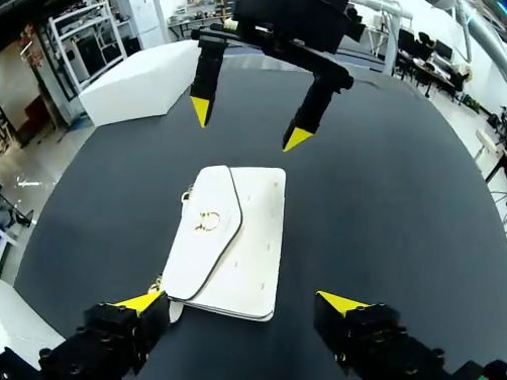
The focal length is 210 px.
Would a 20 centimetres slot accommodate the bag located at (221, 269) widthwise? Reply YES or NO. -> YES
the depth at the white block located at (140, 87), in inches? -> 17.6 inches
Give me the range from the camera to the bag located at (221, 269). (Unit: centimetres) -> 23.2 centimetres
